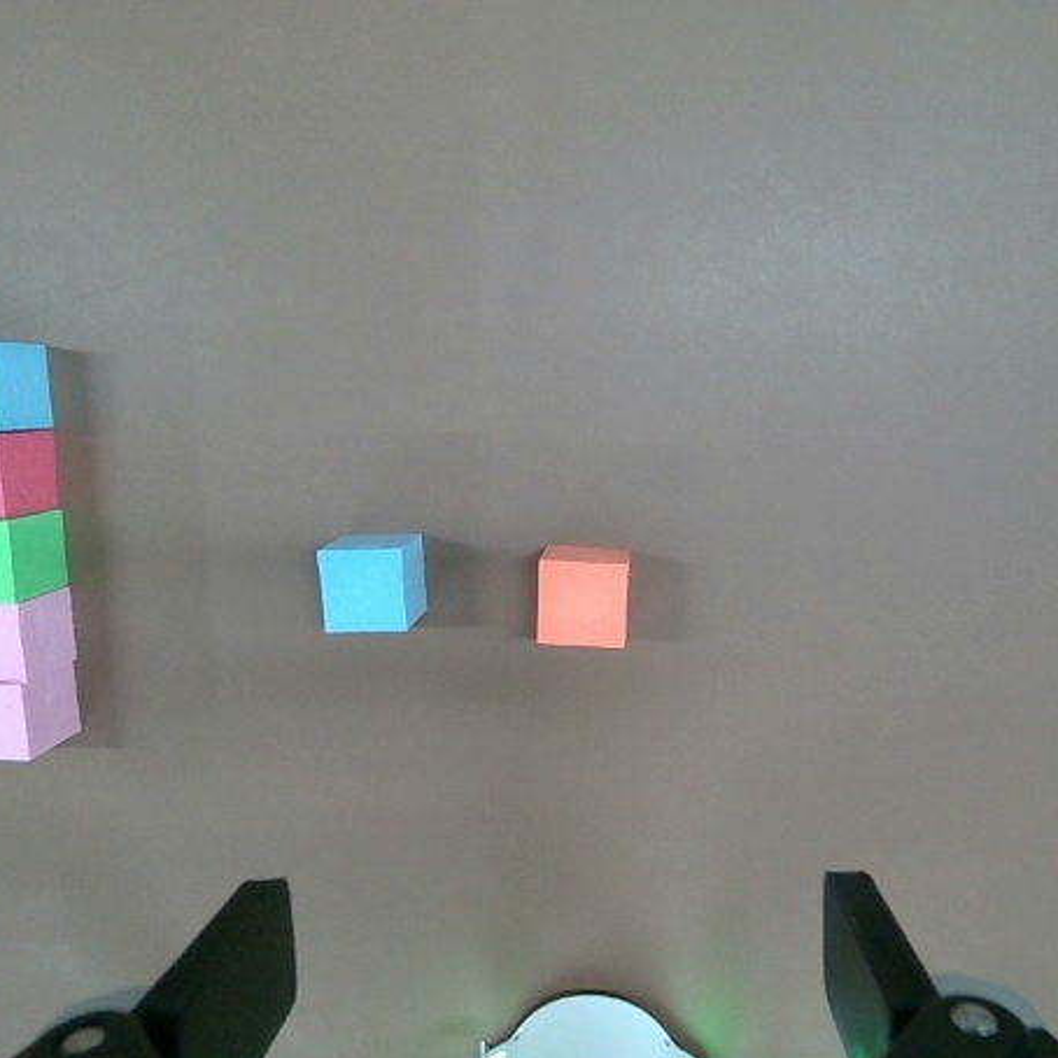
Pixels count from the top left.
**If a sheet were pulled sideways across the picture so it covered the blue block at [371, 576] before the orange cube at [583, 581], which side would it come from, left or right?**
left

**Which is horizontally closer to the right edge of the image, the orange cube at [583, 581] or the blue block at [371, 576]?**
the orange cube

